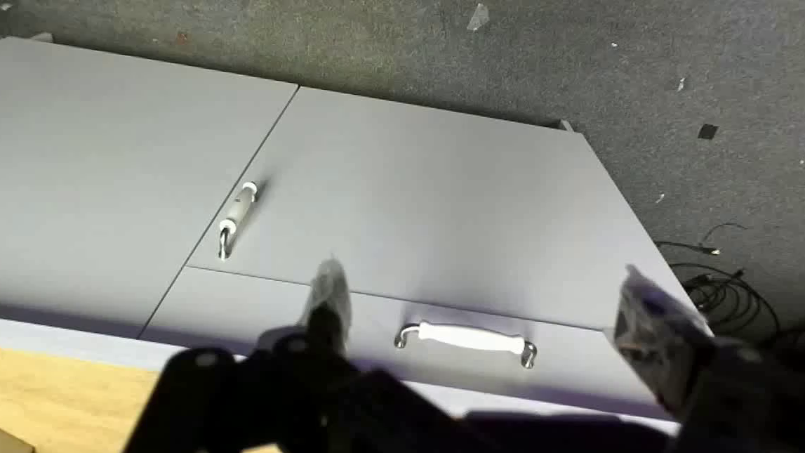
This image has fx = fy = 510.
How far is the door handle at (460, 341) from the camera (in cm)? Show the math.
True span: about 12.9 cm
Endpoints: (399, 332), (536, 353)
Span in the image = sqrt((536 - 399)^2 + (353 - 332)^2) = 139 px
Depth = focal length * true span / span in the image = 510 * 12.9 / 139 = 47.3 cm
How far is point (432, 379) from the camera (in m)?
0.450
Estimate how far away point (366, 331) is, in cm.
48.4
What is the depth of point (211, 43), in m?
1.028
